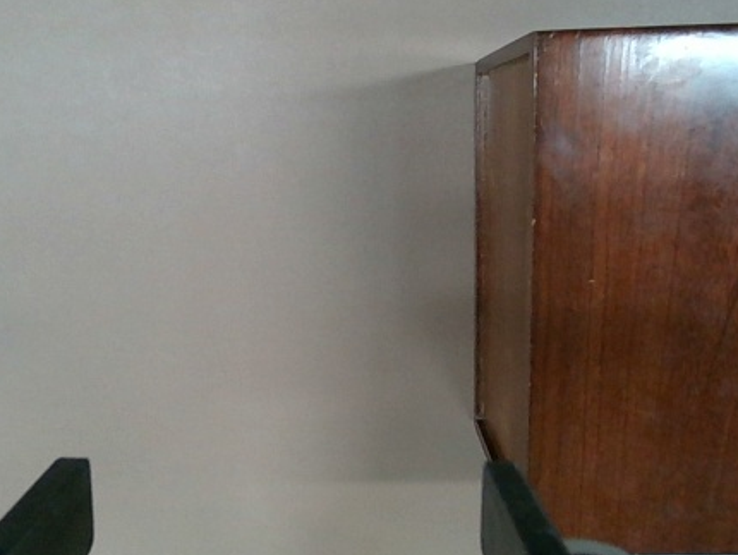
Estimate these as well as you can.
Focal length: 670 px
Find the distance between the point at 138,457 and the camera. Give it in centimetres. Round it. about 68 cm
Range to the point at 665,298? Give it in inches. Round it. about 17 in
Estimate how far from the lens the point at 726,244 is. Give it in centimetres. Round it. about 42 cm
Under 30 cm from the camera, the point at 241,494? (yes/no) no
